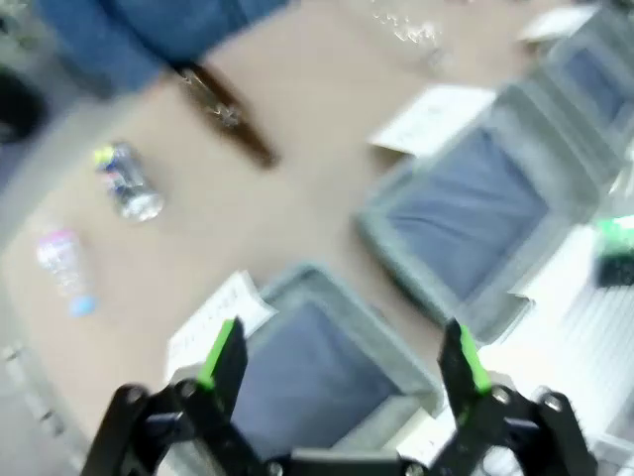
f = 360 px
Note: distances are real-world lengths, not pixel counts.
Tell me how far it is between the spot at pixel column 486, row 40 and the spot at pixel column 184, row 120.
56.7 cm
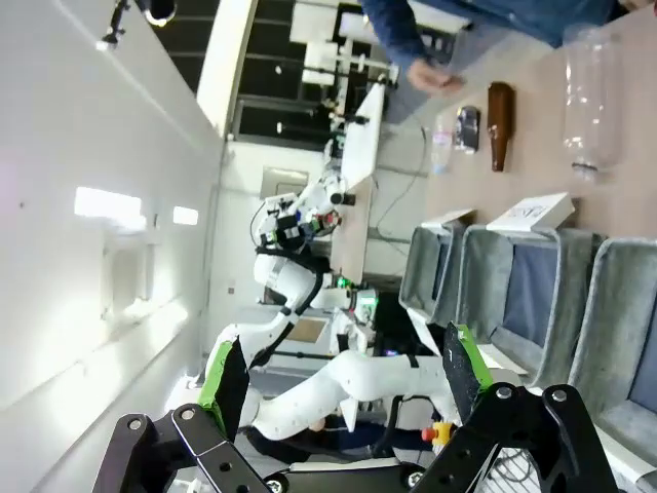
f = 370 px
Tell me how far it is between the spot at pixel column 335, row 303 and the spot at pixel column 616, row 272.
152.8 cm
